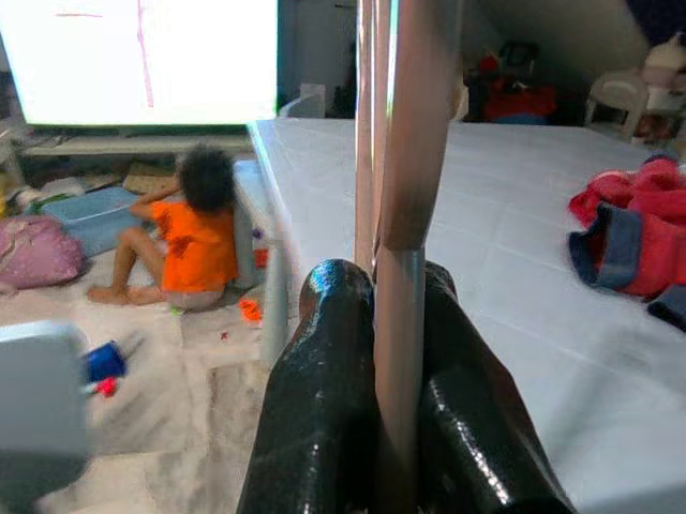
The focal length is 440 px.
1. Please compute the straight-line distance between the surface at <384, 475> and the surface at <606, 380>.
About 228 millimeters.
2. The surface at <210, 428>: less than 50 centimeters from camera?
No.
